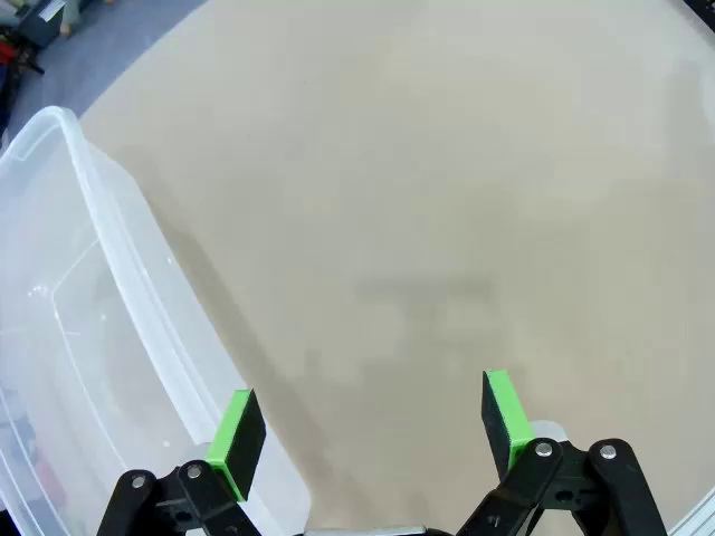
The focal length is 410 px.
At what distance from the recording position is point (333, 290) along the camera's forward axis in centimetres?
25.4

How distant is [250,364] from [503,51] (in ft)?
0.93

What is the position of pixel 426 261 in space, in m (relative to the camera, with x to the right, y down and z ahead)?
(0.042, -0.007, 0.246)

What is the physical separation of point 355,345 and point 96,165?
193mm

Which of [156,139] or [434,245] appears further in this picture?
[156,139]

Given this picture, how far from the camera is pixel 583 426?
217 mm

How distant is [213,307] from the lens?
0.27 meters

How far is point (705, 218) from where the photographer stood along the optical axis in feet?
0.70

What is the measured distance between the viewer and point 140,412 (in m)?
0.27

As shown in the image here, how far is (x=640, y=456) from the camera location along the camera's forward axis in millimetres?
206

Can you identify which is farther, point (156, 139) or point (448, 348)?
point (156, 139)

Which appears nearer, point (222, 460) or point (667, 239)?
point (222, 460)

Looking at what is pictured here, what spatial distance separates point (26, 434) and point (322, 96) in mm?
424

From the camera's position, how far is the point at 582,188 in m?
0.23

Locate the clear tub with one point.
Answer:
(106,239)

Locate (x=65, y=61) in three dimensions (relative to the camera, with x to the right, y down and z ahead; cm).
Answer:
(-143.5, -104.3, 142.1)

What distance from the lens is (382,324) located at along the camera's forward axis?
0.808 feet

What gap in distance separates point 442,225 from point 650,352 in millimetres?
165
